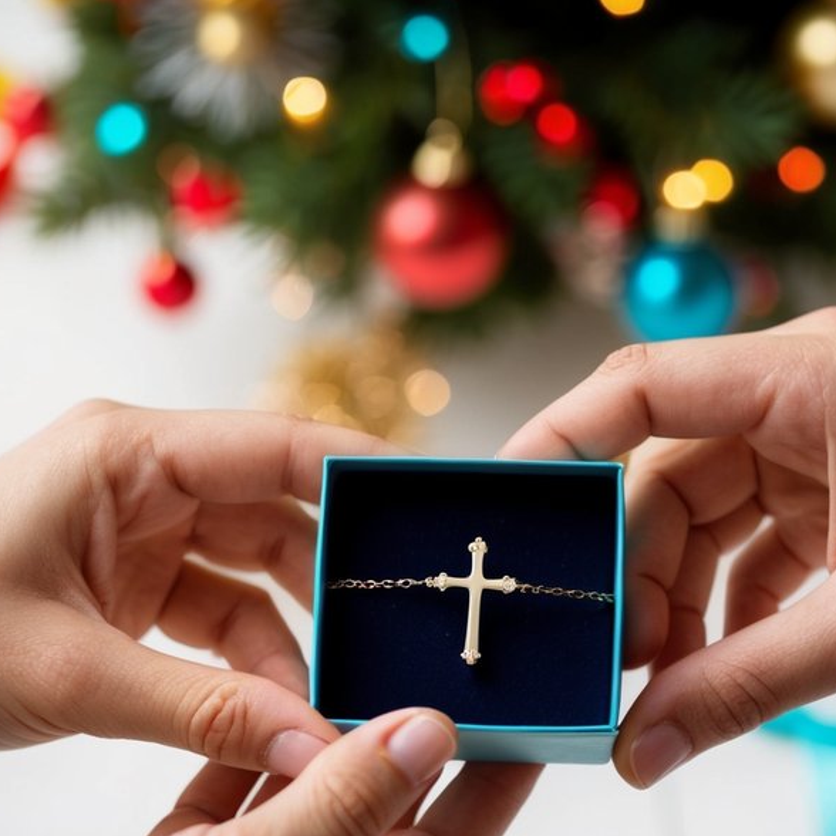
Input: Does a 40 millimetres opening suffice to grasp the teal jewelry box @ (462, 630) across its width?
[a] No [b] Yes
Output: [a] No
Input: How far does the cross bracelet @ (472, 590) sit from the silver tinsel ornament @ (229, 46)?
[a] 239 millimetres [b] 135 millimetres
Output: [a] 239 millimetres
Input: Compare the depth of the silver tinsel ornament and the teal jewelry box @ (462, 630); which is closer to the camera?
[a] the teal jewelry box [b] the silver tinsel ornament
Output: [a] the teal jewelry box
